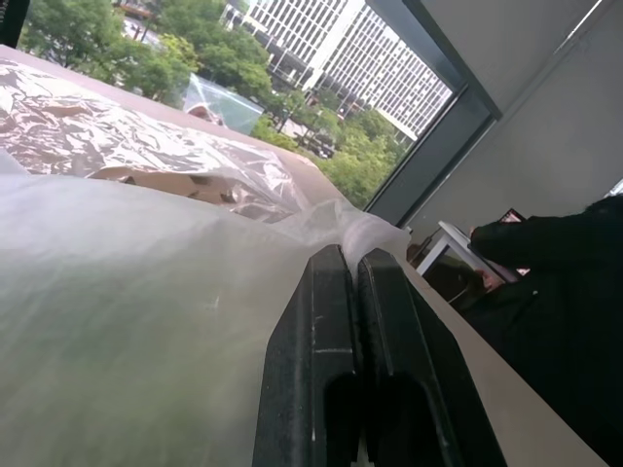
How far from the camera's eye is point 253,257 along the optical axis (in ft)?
0.32

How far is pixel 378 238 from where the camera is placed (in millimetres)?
93

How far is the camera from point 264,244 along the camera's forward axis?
102 millimetres

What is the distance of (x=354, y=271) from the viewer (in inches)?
3.24

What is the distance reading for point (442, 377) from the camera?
0.06 metres

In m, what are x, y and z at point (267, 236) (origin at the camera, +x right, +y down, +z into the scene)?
(-0.012, 0.000, 0.104)

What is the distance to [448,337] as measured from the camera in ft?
0.22

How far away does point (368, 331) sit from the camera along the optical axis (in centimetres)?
6.7

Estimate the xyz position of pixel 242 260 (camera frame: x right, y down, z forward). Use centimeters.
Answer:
(-1.7, 0.6, 9.7)

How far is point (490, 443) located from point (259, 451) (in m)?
0.03

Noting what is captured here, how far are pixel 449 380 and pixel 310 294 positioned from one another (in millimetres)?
28

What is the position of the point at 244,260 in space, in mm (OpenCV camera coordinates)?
(-17, 6, 97)

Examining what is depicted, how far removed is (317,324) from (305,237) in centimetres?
3.4

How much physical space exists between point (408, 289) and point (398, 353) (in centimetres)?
1.6

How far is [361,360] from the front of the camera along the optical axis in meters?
0.06

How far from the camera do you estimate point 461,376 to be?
2.39 inches
